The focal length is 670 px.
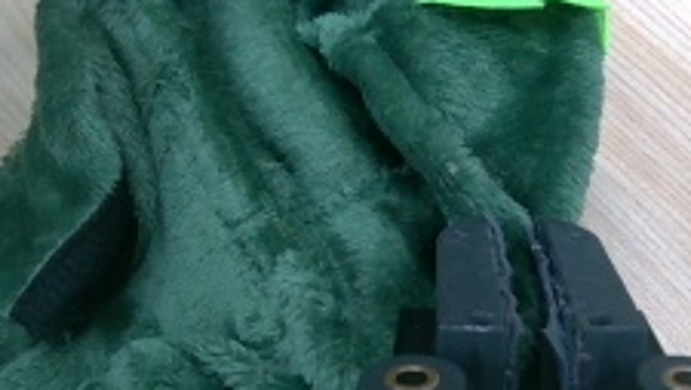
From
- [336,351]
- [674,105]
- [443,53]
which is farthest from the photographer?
[674,105]

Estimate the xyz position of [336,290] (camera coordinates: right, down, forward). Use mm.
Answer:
(-1, 16, 115)

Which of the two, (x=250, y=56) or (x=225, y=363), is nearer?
(x=225, y=363)

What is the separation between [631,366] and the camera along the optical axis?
0.230 feet

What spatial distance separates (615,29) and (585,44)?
0.330ft

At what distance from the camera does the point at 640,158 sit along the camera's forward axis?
0.185m

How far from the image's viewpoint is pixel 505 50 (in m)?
0.126

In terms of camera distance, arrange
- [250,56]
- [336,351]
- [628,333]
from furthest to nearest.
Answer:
[250,56]
[336,351]
[628,333]

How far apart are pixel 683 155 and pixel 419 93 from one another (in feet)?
0.335

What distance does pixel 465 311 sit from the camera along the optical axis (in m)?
0.078

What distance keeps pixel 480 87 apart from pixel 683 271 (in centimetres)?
8.7

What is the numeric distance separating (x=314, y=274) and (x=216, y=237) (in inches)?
0.92

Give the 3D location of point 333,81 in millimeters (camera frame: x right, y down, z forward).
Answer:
(-2, -24, 145)

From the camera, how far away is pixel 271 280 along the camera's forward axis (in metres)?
0.119

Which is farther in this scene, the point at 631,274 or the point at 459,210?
the point at 631,274

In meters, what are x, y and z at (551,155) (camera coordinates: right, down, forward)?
(0.036, -0.007, 0.113)

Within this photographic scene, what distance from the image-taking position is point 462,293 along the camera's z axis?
8.2cm

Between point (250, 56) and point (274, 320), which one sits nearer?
point (274, 320)

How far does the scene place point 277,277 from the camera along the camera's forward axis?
11.8cm

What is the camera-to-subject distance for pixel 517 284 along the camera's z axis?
94 millimetres

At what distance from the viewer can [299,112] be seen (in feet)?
0.458

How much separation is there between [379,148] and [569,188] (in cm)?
4.0
